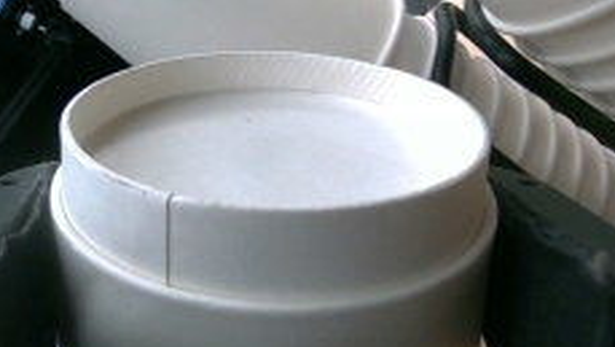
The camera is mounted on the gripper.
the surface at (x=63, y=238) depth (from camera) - 7.3 centimetres
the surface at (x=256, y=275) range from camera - 6.5 centimetres
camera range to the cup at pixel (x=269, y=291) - 6.6 centimetres
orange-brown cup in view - no
